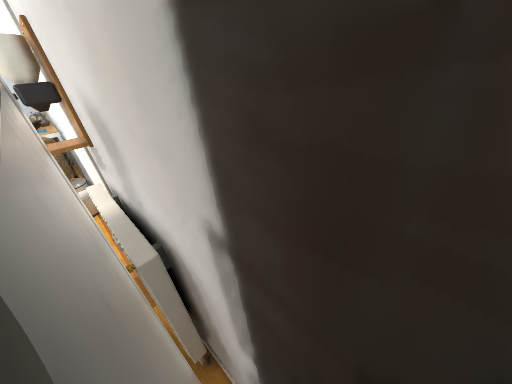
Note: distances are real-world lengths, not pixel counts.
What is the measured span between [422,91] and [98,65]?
1.333ft

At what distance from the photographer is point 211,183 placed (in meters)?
0.212

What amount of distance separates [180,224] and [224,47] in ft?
1.036

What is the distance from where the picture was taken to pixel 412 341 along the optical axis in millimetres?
118

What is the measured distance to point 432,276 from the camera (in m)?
0.094

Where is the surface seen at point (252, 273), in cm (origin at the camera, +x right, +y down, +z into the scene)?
(-0.4, 9.6, 24.0)

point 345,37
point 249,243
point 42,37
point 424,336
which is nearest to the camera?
point 345,37

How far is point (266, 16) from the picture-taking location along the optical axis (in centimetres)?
9.6

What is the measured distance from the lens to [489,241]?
0.243 feet

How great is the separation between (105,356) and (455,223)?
0.110 m

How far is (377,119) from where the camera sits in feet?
0.270

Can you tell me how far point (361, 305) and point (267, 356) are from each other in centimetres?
30.3

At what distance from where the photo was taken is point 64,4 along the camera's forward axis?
0.293 meters

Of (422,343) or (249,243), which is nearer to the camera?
(422,343)

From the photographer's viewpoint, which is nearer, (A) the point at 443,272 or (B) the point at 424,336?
(A) the point at 443,272

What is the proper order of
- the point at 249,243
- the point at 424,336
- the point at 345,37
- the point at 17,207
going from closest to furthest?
1. the point at 17,207
2. the point at 345,37
3. the point at 424,336
4. the point at 249,243

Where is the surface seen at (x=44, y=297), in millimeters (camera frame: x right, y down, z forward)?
(-17, 9, 17)

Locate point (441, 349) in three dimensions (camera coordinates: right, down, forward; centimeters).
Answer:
(9.8, 8.3, 10.7)

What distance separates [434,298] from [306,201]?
0.077 meters

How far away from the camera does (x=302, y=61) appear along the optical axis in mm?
93

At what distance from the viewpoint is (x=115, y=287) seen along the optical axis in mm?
59

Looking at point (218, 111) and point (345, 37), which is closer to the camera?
point (345, 37)

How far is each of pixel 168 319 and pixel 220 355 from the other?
14.34 inches
